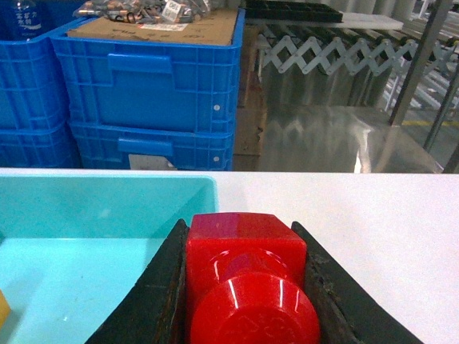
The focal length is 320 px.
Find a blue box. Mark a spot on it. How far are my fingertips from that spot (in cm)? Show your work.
Where the fingertips would meet: at (235, 232), depth ≈ 10.1 cm
Blue box: at (136, 84), depth ≈ 54.7 cm
Ahead = object depth − fingertip depth = 54.7 − 10.1 = 44.6 cm
Right of the fingertips ≈ -12.9 cm
Down from the fingertips ≈ -15.2 cm
Straight-line distance = √(ahead² + right² + down²) = √(44.6² + (-12.9)² + (-15.2)²) = 48.9 cm
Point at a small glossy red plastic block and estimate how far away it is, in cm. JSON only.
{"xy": [246, 298], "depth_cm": 6.6}
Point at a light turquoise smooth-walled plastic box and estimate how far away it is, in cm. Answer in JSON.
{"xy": [65, 244], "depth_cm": 41.6}
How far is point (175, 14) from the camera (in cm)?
69.6
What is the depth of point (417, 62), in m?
1.175
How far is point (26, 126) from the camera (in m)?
0.571
